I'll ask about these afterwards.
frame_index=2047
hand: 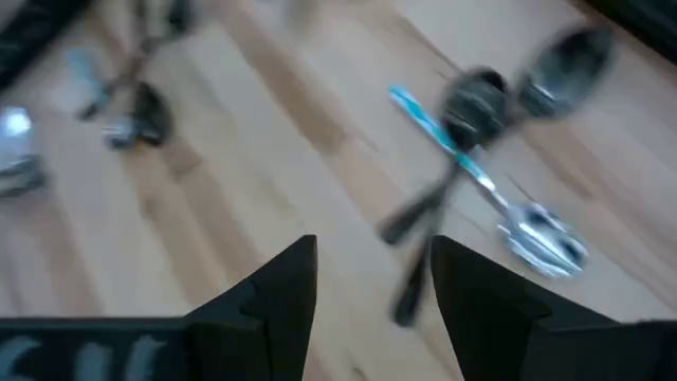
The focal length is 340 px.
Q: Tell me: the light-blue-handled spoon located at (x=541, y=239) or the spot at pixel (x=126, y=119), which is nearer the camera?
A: the light-blue-handled spoon located at (x=541, y=239)
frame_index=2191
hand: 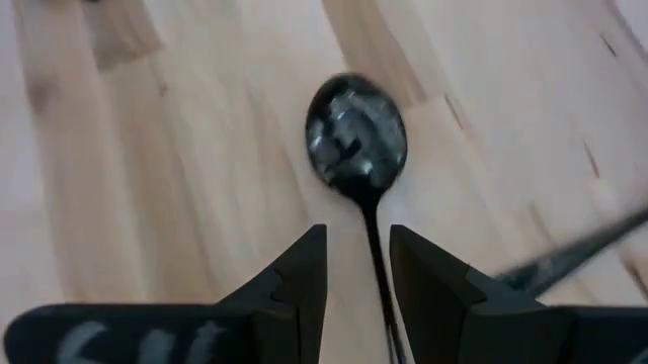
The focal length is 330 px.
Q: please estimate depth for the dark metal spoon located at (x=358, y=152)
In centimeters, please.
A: ~13.6 cm
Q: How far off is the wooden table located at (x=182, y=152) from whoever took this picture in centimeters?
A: ~16.9 cm
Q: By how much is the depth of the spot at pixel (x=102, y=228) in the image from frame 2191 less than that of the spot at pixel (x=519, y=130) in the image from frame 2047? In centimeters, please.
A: 8.2 cm
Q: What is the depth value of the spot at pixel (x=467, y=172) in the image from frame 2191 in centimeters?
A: ~15.1 cm
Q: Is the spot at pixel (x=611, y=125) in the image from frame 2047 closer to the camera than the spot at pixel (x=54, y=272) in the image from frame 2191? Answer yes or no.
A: no
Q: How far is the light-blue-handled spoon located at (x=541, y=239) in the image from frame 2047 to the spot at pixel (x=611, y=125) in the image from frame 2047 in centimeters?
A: ~9.7 cm
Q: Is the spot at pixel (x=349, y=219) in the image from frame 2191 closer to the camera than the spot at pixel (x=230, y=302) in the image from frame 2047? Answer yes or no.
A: no
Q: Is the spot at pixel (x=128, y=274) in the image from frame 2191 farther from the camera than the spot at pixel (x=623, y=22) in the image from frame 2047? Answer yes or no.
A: no
